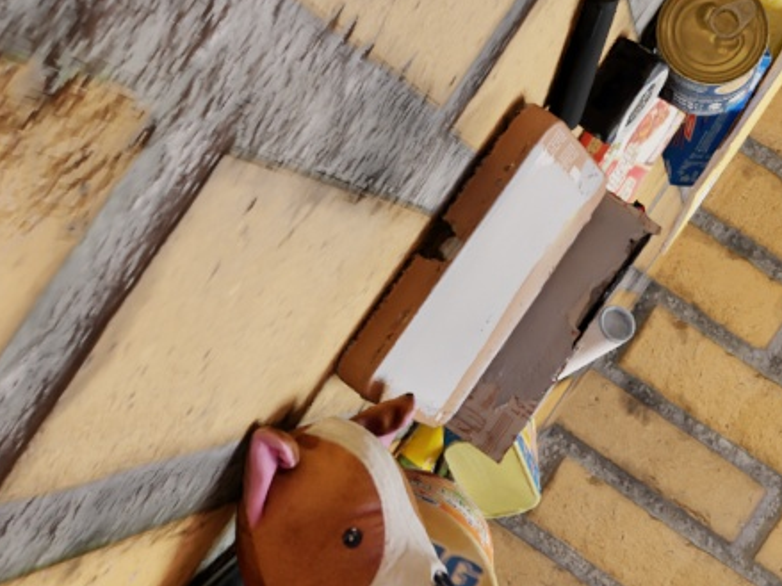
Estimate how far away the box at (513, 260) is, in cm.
95.1
